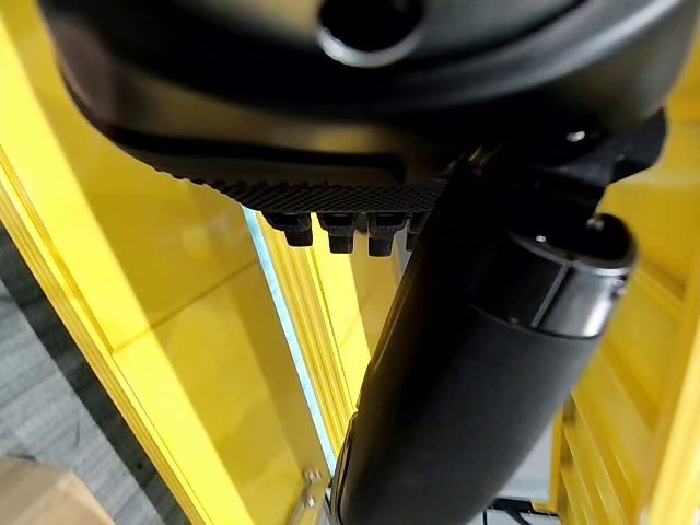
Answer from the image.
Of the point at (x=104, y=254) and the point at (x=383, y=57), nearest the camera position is the point at (x=383, y=57).
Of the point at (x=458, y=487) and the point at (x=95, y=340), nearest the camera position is the point at (x=458, y=487).
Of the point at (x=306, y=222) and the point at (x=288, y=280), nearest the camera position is the point at (x=306, y=222).
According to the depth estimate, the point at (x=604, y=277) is 0.051 m from the camera.
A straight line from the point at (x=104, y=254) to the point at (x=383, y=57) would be 0.622 m long.
